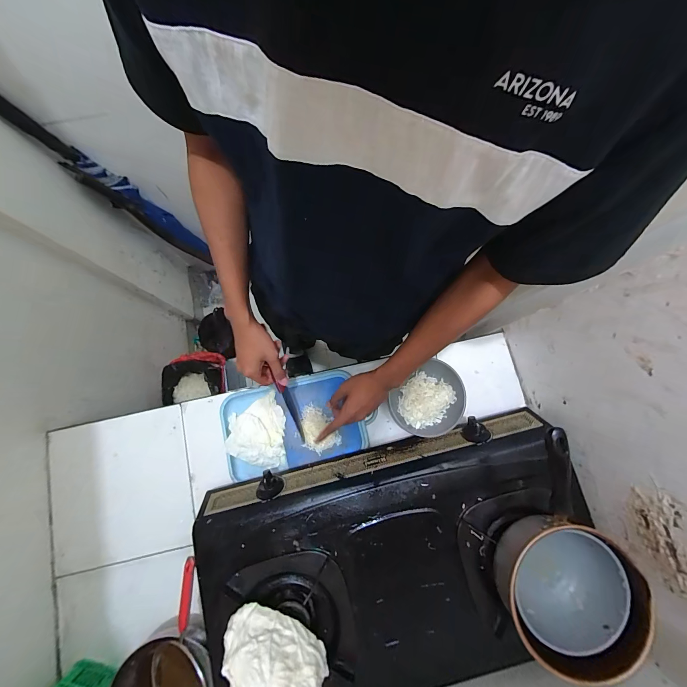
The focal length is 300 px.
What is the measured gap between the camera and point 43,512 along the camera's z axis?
60.9 cm

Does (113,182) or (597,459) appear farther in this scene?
(113,182)

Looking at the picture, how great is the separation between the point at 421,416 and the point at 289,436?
0.934 ft

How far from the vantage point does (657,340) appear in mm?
384

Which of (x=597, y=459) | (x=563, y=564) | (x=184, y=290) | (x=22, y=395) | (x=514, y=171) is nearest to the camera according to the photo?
(x=514, y=171)

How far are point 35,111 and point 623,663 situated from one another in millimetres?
1501

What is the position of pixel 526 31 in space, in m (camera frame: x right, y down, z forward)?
(0.174, -0.297, 0.284)

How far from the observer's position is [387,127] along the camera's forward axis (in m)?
0.198

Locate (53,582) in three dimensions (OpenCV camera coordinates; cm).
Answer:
(-57.0, 46.9, 58.7)

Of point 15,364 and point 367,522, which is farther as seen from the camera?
point 15,364

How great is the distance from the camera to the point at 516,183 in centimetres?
21.5

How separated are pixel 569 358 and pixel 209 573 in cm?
73.1

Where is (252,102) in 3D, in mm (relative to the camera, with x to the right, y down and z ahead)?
(-70, -186, 230)

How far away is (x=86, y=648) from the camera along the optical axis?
1.834 ft

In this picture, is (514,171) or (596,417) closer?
(514,171)

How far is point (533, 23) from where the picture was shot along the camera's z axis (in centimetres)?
27.9

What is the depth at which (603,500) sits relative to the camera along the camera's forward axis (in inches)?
20.87

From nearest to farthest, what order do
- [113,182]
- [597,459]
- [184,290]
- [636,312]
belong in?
1. [636,312]
2. [597,459]
3. [113,182]
4. [184,290]

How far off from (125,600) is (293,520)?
40.8 cm

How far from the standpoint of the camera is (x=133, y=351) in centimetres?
98.9

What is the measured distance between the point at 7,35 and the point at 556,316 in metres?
1.255

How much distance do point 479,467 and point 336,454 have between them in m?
0.286

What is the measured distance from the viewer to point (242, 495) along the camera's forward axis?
573mm
